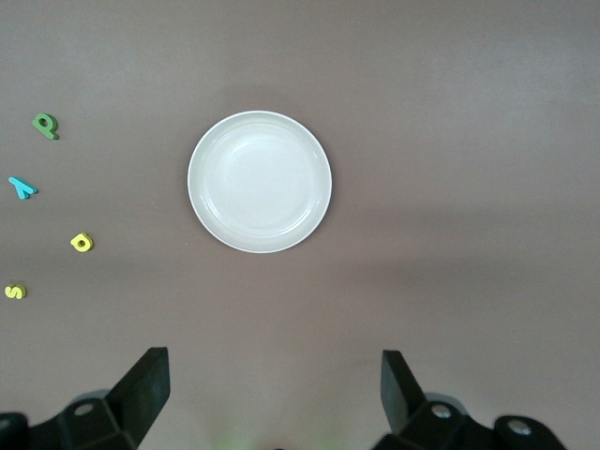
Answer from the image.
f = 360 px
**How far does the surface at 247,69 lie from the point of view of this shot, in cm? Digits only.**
48.6

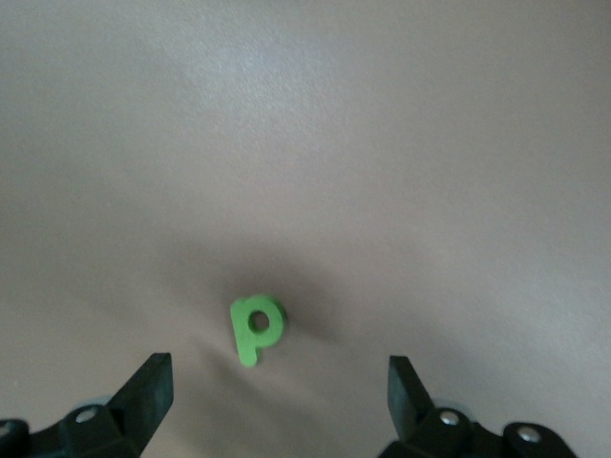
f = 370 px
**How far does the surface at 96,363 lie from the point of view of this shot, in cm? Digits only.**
18.9

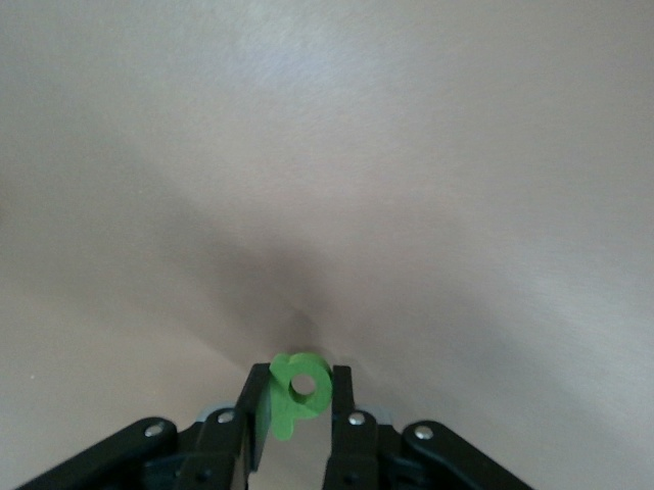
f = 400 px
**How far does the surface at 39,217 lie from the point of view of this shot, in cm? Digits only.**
17.3

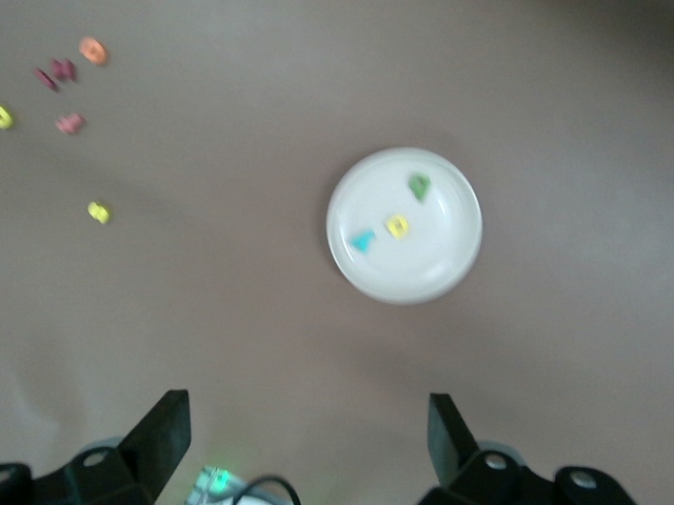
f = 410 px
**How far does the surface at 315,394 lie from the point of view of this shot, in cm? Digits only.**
61.3

